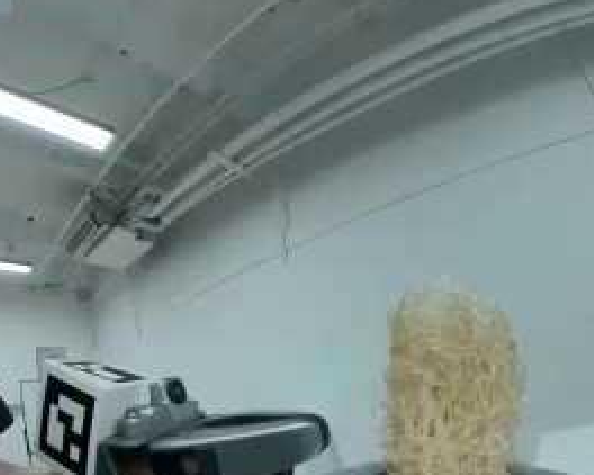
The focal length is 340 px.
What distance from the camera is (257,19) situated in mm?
2782

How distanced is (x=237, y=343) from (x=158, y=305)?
1.53 m

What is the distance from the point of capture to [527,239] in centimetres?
163.1

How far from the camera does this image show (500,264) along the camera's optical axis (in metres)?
1.70

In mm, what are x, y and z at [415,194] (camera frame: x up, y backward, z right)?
(306, -2222, 763)

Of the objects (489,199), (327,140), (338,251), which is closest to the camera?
(489,199)

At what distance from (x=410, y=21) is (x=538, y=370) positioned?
8.621ft

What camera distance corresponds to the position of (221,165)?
2.92 meters

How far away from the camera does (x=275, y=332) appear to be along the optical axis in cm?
278.4

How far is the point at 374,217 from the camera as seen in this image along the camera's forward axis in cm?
239.6

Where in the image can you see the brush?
(455, 433)

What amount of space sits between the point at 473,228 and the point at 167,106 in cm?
293.4

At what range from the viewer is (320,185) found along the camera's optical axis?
282.4cm

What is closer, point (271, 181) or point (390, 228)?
point (390, 228)

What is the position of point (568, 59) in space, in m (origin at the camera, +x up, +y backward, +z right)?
(1.338, -1.731, 1.654)

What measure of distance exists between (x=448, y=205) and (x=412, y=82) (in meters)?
0.84

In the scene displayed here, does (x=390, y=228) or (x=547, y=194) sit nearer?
(x=547, y=194)

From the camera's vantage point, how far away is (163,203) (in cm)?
332.7
